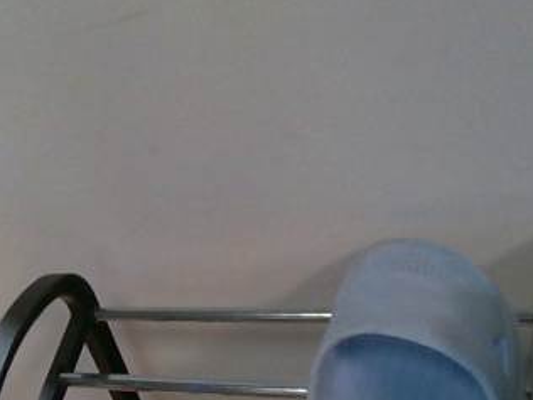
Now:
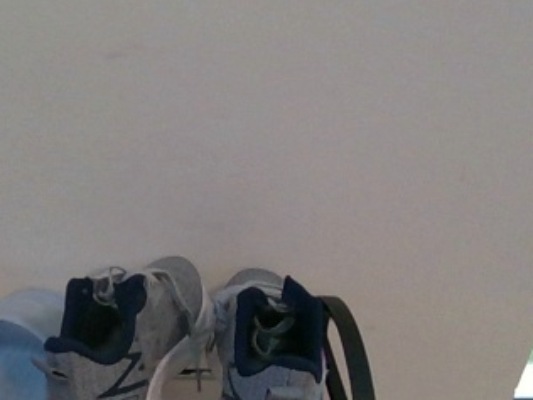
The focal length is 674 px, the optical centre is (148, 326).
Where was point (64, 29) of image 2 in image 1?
out of view
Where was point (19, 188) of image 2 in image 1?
[395, 78]
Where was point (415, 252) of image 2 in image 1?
out of view
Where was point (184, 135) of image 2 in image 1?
out of view
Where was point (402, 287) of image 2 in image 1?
out of view
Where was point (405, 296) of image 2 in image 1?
out of view
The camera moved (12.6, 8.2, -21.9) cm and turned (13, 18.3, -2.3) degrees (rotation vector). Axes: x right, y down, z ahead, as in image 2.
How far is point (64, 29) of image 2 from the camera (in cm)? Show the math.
In image 1: out of view, so can't triangulate
Estimated depth ≈ 51.8 cm
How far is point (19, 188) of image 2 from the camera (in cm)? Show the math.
In image 1: (395, 78)
Lens distortion: small
Corrected for the turn = (395, 78) rotated by (-13, -18.3, 2.3) degrees = (168, 256)
Shift in x = 168 - 19 = 149 px
Pixels from centre = 168 - 148 = 20 px
Depth = (focal length × move right - pixels from centre × move ahead) / shift = (674 × 12.6 - 20 × (-21.9)) / 149 = (8492.4 - (-438)) / 149 = 8930.4 / 149 = 59.9 cm
